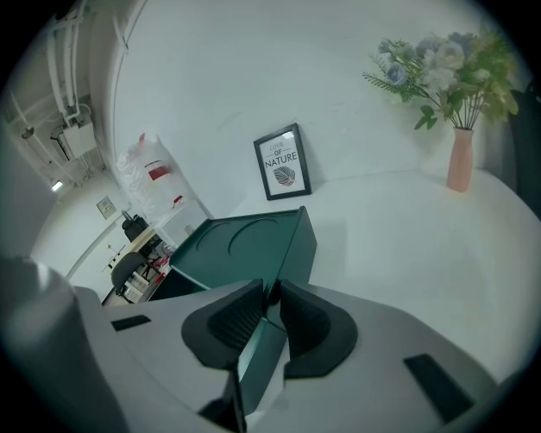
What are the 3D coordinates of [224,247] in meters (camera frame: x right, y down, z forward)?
(-0.064, 0.044, 0.175)

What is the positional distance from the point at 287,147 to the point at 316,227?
0.796 ft

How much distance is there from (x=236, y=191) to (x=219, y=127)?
272mm

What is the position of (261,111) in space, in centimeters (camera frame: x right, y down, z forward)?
(-2.6, -31.0, 32.5)

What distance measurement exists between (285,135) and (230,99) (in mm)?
224

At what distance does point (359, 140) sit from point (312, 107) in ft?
0.48

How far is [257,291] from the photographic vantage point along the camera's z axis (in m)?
0.09

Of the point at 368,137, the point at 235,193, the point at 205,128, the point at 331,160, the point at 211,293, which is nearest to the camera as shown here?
the point at 211,293

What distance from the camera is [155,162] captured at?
580mm

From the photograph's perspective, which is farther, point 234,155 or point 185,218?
point 185,218

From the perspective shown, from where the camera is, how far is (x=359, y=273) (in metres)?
0.15

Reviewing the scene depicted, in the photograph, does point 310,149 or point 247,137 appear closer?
point 310,149

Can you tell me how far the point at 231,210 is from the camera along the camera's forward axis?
0.69 metres

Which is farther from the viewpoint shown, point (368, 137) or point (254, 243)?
point (368, 137)

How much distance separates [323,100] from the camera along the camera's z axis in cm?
24.7

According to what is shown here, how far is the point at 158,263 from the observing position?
41.37 inches

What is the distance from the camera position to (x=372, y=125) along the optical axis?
0.763 ft

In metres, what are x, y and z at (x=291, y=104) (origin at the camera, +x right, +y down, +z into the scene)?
(0.055, -0.300, 0.285)

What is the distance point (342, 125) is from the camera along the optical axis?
0.881 feet

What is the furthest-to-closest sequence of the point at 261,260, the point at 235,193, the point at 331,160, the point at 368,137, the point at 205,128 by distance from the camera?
the point at 235,193
the point at 205,128
the point at 331,160
the point at 368,137
the point at 261,260

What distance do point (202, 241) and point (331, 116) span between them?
1.355 feet

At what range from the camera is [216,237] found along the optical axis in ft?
0.69

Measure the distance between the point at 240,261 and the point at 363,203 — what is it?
0.26 metres
